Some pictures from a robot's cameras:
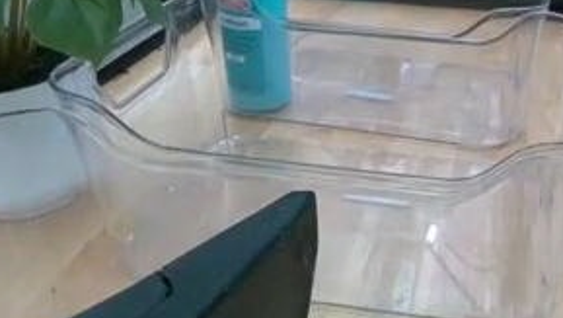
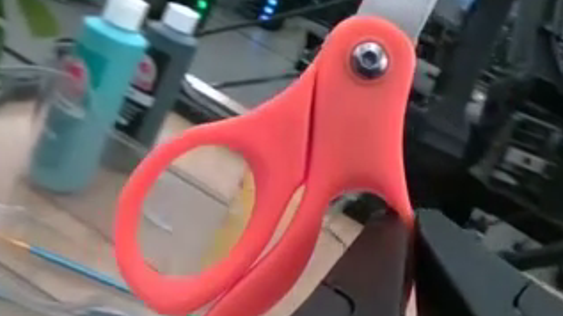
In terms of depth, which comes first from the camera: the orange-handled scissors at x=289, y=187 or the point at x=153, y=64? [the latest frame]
the orange-handled scissors at x=289, y=187
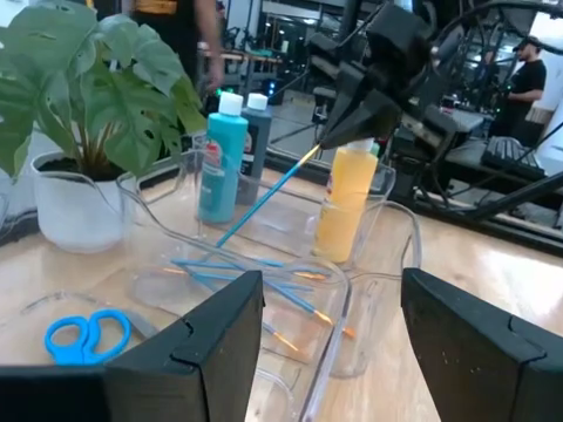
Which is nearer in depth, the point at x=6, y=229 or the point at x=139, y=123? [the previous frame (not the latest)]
the point at x=6, y=229
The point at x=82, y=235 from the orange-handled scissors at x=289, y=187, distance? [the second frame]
about 0.377 m
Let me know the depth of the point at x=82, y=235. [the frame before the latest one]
about 0.451 m
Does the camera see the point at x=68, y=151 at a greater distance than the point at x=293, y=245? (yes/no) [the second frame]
yes
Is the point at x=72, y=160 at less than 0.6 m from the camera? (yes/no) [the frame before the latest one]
yes
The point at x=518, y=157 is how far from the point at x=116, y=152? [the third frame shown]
about 1.010 m
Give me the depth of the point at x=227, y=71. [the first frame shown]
about 0.472 m
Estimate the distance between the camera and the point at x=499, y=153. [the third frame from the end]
about 0.433 m
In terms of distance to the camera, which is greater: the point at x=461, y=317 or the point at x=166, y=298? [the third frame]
the point at x=166, y=298
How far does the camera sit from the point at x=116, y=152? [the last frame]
about 0.291 m
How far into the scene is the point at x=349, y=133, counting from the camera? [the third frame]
about 0.381 m
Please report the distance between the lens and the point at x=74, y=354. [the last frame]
about 0.264 m
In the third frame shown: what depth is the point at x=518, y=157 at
about 0.966 m
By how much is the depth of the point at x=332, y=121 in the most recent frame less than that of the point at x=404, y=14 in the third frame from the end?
0.319 m
